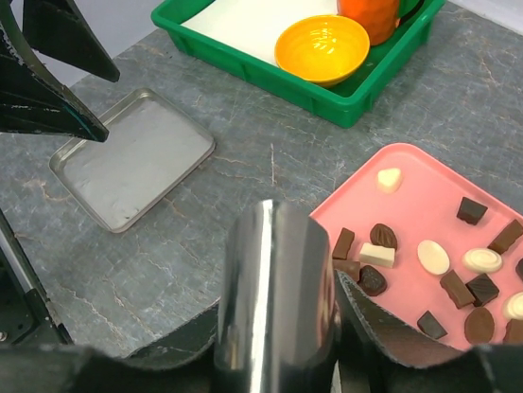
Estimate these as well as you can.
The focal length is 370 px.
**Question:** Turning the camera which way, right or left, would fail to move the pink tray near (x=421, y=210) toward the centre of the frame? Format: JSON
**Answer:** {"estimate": "left"}

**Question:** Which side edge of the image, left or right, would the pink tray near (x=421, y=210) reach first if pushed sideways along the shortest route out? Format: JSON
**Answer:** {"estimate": "right"}

